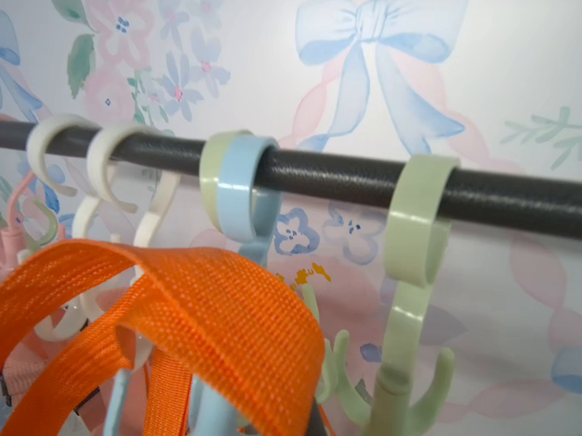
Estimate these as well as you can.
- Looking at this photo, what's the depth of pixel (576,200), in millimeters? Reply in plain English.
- From where the picture was taken, pixel (576,200) is about 78 mm away.
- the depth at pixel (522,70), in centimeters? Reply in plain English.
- Pixel (522,70) appears at a camera distance of 23.5 cm.
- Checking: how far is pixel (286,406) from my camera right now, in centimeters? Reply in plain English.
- The distance between the lens and pixel (286,406) is 7.1 cm.
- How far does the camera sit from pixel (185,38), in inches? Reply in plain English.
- From where the picture was taken, pixel (185,38) is about 13.5 in away.
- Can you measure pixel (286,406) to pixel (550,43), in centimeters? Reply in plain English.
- Straight-line distance, pixel (286,406) to pixel (550,43): 29.8 cm.
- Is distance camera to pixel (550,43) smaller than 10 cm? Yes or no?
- No
